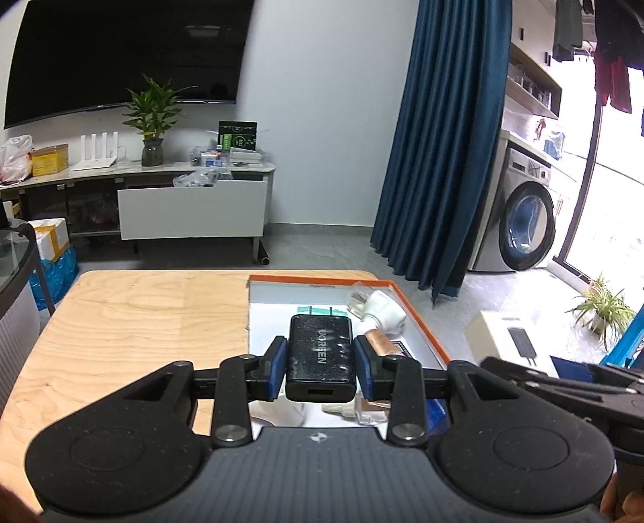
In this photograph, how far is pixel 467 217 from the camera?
3.588ft

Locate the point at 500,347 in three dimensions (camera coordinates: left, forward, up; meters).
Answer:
(-0.118, 0.167, -0.047)

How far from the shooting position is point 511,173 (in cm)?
142.9

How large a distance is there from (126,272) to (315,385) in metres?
0.492

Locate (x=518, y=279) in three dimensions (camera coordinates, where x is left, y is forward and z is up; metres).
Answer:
(-1.427, 1.818, -0.025)

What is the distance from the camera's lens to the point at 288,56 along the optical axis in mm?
1232

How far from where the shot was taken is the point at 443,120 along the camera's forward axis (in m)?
1.163

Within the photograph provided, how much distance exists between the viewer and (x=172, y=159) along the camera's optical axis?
4.407ft

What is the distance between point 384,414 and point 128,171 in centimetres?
129.0

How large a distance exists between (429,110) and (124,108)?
1.507 m

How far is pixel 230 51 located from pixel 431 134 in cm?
103.7

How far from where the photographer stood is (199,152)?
1213 mm

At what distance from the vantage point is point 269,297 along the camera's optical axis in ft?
1.470

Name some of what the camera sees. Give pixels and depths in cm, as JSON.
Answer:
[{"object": "white plug-shaped adapter", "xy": [382, 311], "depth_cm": 39.7}, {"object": "light wooden table", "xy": [133, 322], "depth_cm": 36.2}, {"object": "shallow orange-rimmed white cardboard tray", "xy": [418, 317], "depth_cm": 40.0}]

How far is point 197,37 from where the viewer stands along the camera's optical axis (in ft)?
3.277

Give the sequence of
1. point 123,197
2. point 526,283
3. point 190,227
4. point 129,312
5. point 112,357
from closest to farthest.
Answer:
point 112,357 → point 129,312 → point 123,197 → point 190,227 → point 526,283

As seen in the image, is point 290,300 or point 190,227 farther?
point 190,227
